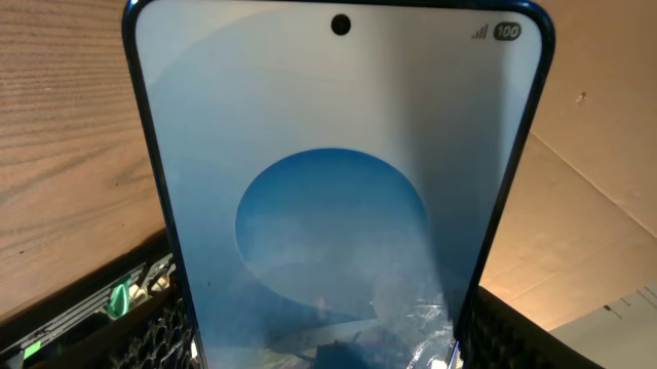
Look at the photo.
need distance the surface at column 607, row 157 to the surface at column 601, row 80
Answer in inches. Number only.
6.4
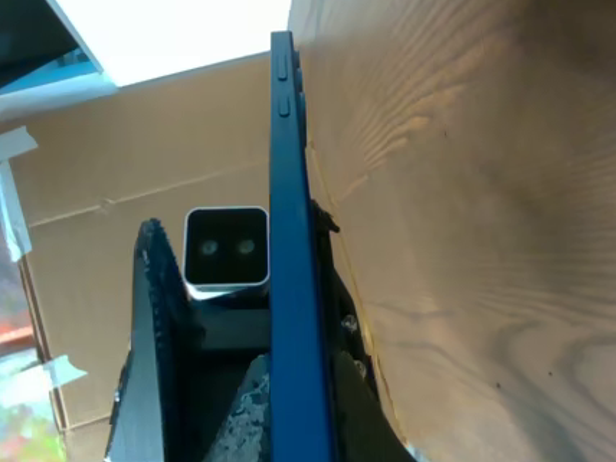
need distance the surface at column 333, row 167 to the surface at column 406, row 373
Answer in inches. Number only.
14.2
